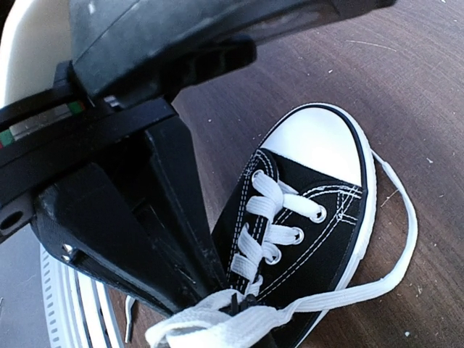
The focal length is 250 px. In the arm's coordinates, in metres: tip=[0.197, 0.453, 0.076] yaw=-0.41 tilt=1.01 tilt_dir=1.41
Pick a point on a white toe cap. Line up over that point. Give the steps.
White toe cap: pixel (313, 138)
Where the gripper would land: (239, 304)
Gap right in the image ≈ 0.041 m
Gap up in the image ≈ 0.088 m
Image right, in the arm's axes = (cos(yaw), sin(yaw)) = (cos(-0.41), sin(-0.41)) = (0.917, -0.399)
Image up, in the arm's axes = (-sin(yaw), cos(yaw)) = (0.399, 0.917)
Move = gap right × image right + gap up × image up = 0.041 × (0.917, -0.399) + 0.088 × (0.399, 0.917) = (0.073, 0.064) m
Goal = tip + move = (0.197, 0.453) + (0.073, 0.064) = (0.270, 0.517) m
Length of the move = √(0.073² + 0.064²) = 0.097 m
Lined up to begin with (within 0.02 m)? 0.097 ≥ 0.02, so no
